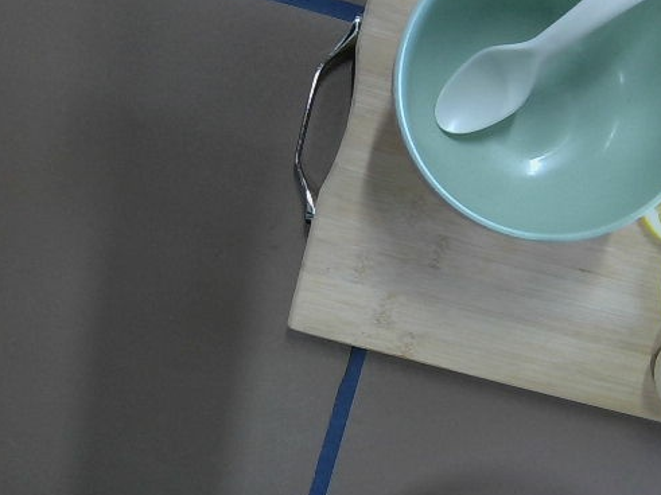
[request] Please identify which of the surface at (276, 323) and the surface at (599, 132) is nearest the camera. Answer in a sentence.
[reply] Comparing the surface at (276, 323) with the surface at (599, 132), the nearer to the camera is the surface at (599, 132).
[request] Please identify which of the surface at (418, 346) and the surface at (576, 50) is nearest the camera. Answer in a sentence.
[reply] Comparing the surface at (418, 346) with the surface at (576, 50), the nearer to the camera is the surface at (576, 50).
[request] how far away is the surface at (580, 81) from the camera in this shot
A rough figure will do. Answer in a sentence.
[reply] The surface at (580, 81) is at a depth of 31 centimeters.
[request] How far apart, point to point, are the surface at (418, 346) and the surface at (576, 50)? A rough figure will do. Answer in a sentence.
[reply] Going straight from the surface at (418, 346) to the surface at (576, 50) covers 17 centimeters.
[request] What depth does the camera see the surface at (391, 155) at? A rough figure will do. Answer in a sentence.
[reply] The depth of the surface at (391, 155) is 34 centimeters.
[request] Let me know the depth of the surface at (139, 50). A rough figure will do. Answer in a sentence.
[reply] Measured from the camera, the surface at (139, 50) is 35 centimeters away.
